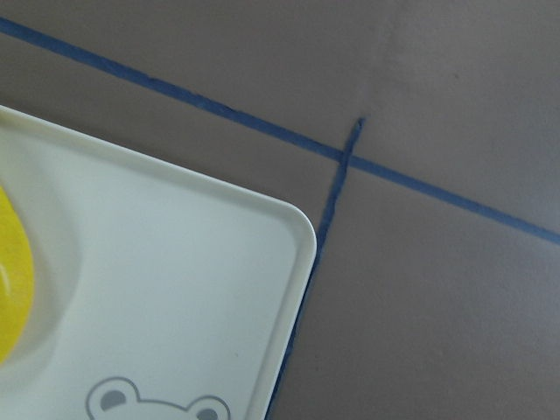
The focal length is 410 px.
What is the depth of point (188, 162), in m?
0.306
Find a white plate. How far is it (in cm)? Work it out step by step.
Location: (171, 269)
Edge pixels: (35, 263), (311, 263)
Apparent size = 311 - 35 = 276 px
Physical size: about 19.7 cm
Depth = focal length * physical size / apparent size = 410 * 19.7 / 276 = 29.3 cm
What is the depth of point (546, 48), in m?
0.400
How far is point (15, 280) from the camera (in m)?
0.266
